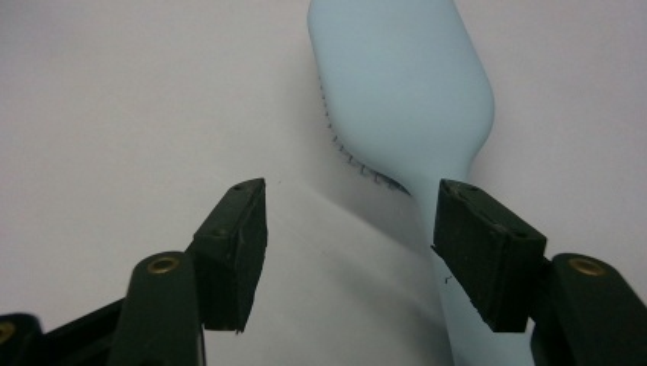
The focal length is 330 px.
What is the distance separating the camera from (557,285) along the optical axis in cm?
6.1

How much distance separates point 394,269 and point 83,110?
20.0 cm

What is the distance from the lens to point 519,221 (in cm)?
7.2

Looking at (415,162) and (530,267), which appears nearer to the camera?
(530,267)

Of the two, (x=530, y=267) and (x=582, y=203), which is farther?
(x=582, y=203)

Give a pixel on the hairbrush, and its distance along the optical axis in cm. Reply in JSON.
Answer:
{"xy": [405, 92], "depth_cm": 13.3}

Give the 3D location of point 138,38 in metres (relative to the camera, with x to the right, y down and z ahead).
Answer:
(-0.123, -0.096, 0.220)

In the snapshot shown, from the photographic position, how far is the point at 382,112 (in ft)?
0.436

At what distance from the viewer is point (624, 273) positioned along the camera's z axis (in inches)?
5.31

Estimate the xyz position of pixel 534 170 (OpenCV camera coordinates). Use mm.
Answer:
(100, -6, 156)

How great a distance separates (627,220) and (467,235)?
11.7 centimetres

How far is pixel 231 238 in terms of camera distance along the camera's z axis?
66 mm

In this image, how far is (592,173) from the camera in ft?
0.503

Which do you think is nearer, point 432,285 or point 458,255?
point 458,255

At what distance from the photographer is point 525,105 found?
171mm

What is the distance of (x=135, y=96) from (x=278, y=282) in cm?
14.4

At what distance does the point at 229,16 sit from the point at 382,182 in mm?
156

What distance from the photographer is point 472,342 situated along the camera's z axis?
0.309 ft
